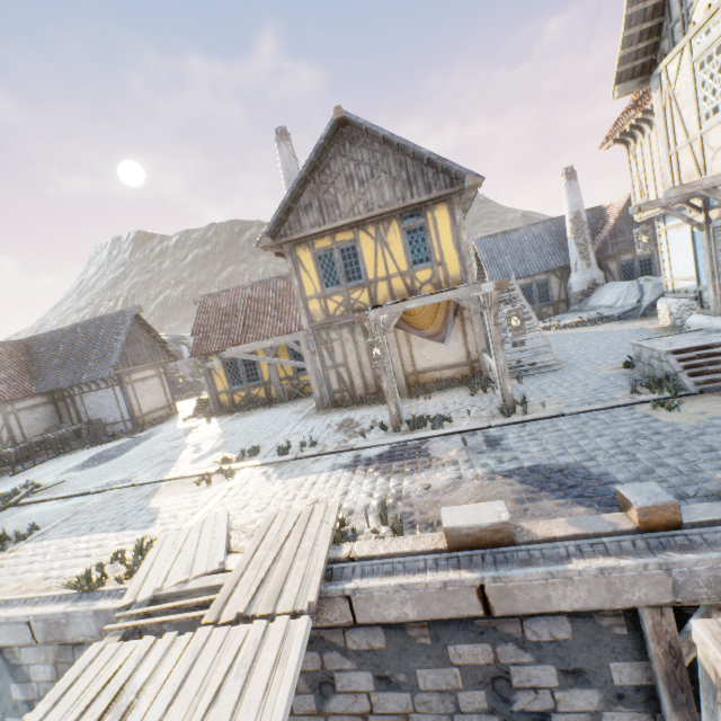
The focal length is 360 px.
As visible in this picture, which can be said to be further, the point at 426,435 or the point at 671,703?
the point at 426,435

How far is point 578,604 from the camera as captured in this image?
356 centimetres

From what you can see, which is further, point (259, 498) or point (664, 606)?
point (259, 498)

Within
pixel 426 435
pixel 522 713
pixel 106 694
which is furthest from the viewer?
pixel 426 435

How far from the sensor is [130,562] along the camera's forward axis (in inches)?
209

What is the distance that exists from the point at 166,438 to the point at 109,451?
2492 mm

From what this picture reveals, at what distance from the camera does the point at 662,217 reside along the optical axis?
41.1 ft

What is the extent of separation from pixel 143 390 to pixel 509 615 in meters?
19.5

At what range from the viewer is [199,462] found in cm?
1023

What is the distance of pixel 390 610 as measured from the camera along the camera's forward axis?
12.9 feet

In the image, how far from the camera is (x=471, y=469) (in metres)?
6.13

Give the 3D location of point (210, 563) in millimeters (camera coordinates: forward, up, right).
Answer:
(4824, -2721, -2013)

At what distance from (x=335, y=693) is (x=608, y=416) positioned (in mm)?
6385

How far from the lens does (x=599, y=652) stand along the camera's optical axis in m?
3.71

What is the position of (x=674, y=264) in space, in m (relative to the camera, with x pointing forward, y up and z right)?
(12.50, 3.34, 10.88)

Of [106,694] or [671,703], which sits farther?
[671,703]

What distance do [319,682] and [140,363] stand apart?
60.7 feet

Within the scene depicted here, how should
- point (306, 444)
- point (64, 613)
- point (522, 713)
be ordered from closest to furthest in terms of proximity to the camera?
point (522, 713) < point (64, 613) < point (306, 444)

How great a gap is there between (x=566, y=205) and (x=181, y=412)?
24.3 m

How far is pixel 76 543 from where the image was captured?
6.92 metres

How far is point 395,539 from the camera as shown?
4500 mm

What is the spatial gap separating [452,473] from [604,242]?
65.4 feet

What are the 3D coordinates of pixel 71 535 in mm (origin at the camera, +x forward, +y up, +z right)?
(7332, -3563, -5877)
